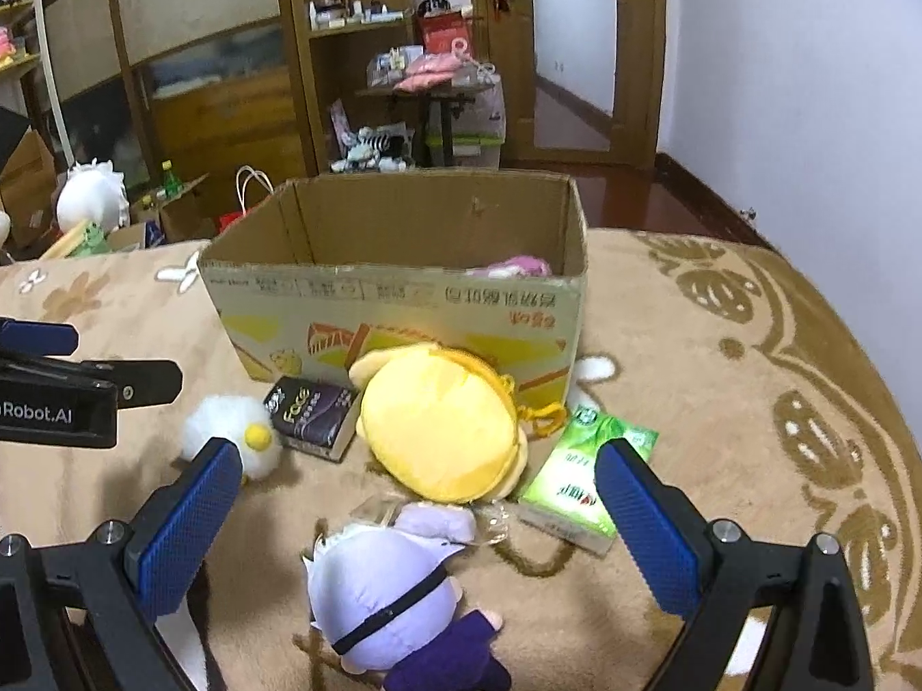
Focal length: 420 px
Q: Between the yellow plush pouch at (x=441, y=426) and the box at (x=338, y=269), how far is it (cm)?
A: 9.7
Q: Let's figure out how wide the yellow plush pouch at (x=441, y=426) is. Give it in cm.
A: 8.4
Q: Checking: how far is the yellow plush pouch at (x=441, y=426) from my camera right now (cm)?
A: 20.6
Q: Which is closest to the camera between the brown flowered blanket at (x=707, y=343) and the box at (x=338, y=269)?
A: box
